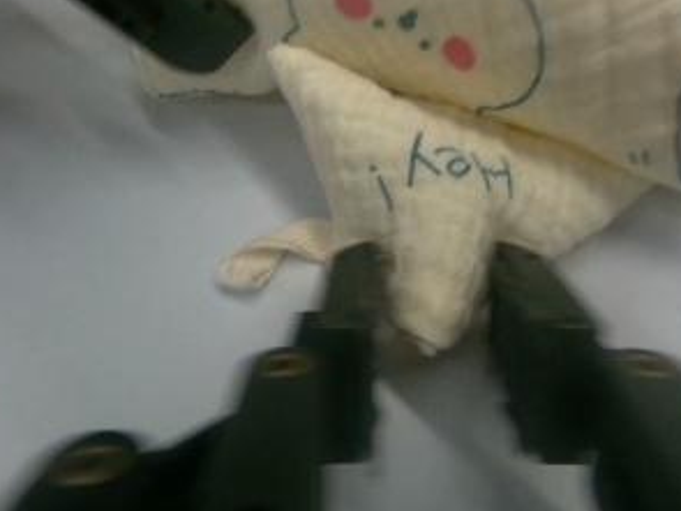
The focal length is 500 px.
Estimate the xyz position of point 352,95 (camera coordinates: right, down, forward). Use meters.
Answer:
(0.002, -0.028, 0.090)

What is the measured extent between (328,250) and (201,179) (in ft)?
0.16

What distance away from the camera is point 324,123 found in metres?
0.09

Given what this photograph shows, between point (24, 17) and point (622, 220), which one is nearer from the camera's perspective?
point (622, 220)

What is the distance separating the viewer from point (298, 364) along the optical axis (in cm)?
6.5

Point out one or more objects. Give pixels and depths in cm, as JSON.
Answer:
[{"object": "small loop tag", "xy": [264, 262], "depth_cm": 13.0}]

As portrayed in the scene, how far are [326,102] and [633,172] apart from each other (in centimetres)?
5.8

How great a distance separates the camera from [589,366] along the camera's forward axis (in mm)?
65

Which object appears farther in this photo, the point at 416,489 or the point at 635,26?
the point at 416,489

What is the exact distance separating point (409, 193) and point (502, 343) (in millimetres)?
30

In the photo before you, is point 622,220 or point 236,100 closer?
point 622,220

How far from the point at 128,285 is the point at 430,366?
3.12 inches

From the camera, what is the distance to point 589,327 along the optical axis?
0.07m

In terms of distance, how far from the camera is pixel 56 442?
117 millimetres

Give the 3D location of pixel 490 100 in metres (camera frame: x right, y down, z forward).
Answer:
(0.027, -0.027, 0.086)

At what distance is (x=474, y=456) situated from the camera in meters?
0.10

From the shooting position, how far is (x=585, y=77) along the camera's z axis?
0.08 m

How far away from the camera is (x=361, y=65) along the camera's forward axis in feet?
0.31
